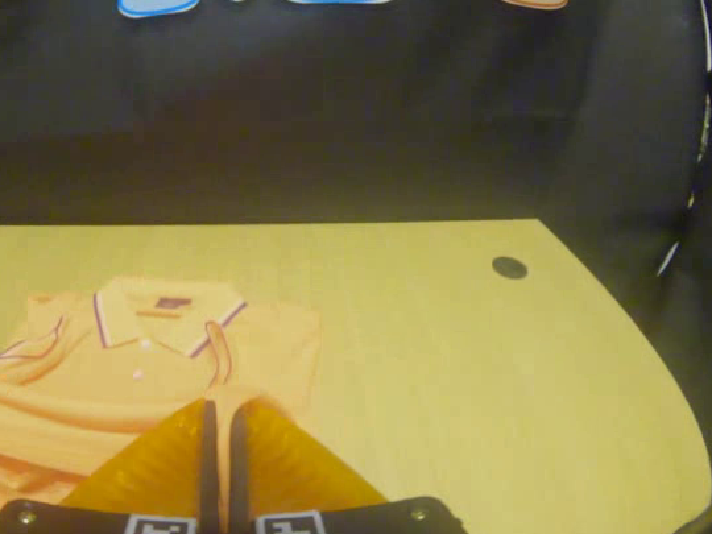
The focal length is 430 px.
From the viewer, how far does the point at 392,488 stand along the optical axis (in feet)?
0.947

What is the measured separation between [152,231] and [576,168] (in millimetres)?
702

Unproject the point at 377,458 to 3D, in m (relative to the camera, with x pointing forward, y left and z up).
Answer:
(0.312, -0.029, -0.173)

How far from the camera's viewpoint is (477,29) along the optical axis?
466 millimetres

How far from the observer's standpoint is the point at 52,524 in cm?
5.4

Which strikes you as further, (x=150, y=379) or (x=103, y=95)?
(x=103, y=95)

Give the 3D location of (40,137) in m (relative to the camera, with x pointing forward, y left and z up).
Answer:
(0.444, 0.432, 0.206)

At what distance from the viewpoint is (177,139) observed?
49.8 cm

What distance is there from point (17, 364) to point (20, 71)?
45.2 centimetres

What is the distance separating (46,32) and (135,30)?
134 mm

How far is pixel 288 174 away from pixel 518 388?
423 mm

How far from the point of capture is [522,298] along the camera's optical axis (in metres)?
0.511

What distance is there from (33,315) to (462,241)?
58.0 centimetres

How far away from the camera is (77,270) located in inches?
18.06

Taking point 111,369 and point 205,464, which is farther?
point 111,369

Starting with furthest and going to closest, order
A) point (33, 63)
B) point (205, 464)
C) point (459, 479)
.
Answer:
point (33, 63), point (459, 479), point (205, 464)

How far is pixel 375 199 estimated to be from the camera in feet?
2.040

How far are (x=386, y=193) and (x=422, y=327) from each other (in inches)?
10.01

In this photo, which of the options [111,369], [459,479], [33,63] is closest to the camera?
[459,479]

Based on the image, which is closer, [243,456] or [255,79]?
[243,456]

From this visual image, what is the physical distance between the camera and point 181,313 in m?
0.435

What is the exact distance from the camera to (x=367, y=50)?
1.524 feet

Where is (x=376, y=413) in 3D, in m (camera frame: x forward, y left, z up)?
(0.352, -0.025, -0.143)
